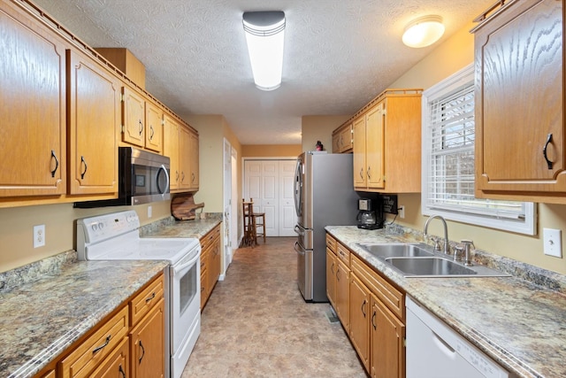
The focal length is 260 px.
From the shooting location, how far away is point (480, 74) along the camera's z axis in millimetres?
1211

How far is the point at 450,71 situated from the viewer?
1.93 m

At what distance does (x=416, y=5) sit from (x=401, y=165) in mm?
1158

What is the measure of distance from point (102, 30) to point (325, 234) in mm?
2674

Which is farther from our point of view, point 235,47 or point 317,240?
point 317,240

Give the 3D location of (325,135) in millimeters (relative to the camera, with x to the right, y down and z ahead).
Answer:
(656, -825, 4043)

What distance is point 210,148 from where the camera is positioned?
3.97m

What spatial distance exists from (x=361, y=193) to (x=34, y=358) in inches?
112

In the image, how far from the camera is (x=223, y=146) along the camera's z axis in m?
4.00

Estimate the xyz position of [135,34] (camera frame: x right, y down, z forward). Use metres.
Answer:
(-1.04, -1.09, 1.88)

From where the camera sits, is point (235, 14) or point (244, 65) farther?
point (244, 65)

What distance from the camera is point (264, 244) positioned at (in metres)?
6.14

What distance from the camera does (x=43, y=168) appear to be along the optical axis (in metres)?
1.13

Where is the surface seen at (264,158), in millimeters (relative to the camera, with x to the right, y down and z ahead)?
(-474, -810, 6918)

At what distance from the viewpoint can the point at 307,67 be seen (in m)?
2.40

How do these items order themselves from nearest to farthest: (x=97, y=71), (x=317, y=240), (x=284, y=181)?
(x=97, y=71)
(x=317, y=240)
(x=284, y=181)

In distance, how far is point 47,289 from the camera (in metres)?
1.25

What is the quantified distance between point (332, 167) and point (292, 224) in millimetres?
4197

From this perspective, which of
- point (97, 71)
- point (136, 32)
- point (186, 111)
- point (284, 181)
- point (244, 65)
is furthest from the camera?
point (284, 181)

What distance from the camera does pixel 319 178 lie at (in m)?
3.04

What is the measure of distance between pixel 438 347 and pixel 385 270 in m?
0.49

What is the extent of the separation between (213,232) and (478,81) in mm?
2975

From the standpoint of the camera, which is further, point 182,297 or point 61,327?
point 182,297
